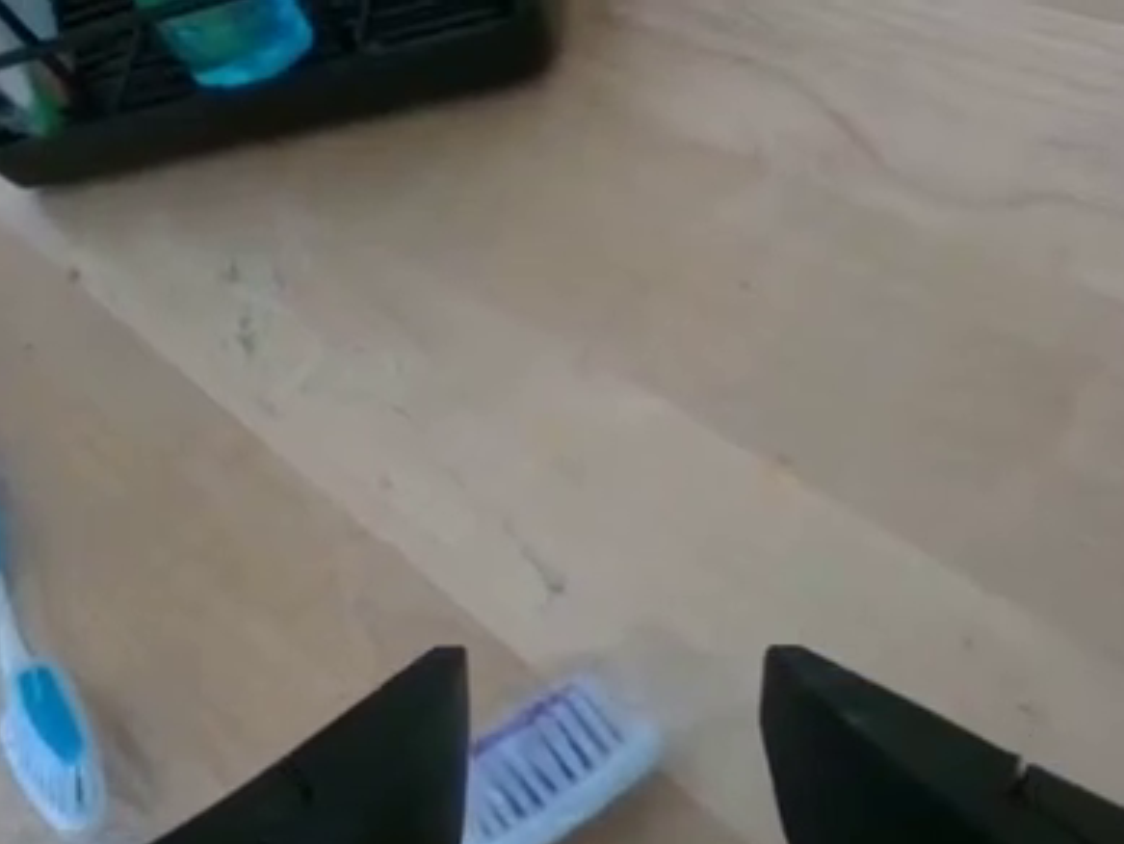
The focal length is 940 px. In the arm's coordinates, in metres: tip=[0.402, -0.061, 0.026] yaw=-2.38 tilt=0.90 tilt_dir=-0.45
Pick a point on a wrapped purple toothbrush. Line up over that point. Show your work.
Wrapped purple toothbrush: at (535, 764)
Spot straight below the gripper: (677, 738)
Offset right in the image ≈ -0.020 m
Offset up in the image ≈ -0.003 m
Image right, in the arm's axes = (cos(yaw), sin(yaw)) = (cos(-2.38), sin(-2.38)) = (-0.724, -0.690)
Image up, in the arm's axes = (-sin(yaw), cos(yaw)) = (0.690, -0.724)
Move = offset right × image right + offset up × image up = -0.020 × (-0.724, -0.690) + (-0.003) × (0.690, -0.724) = (0.012, 0.016) m
New position = tip + move = (0.402, -0.061) + (0.012, 0.016) = (0.414, -0.045) m
Distance to move = √(0.012² + 0.016²) = 0.02000 m
Already lined up (within 0.02 m)? 0.02000 ≥ 0.02, so no
